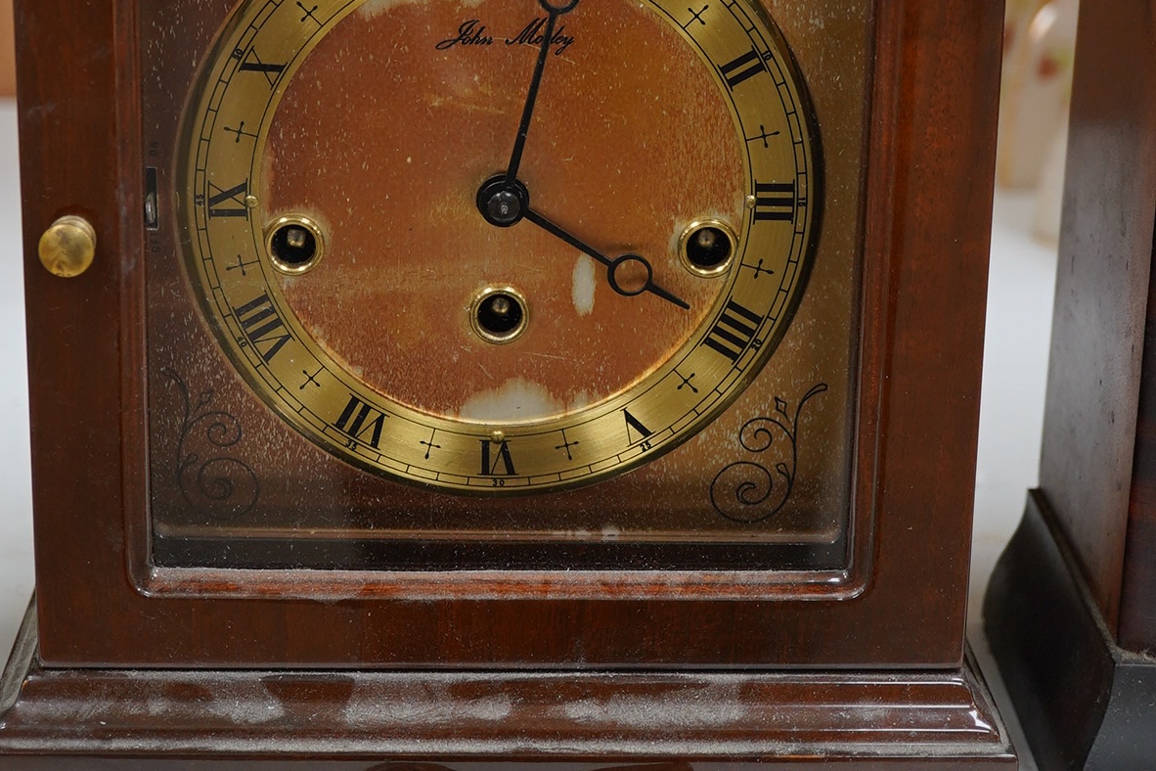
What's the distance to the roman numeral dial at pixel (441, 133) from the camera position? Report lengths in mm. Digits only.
600

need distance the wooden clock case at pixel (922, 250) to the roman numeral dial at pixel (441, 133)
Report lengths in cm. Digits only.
10.2

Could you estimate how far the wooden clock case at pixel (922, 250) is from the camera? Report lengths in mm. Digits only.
595

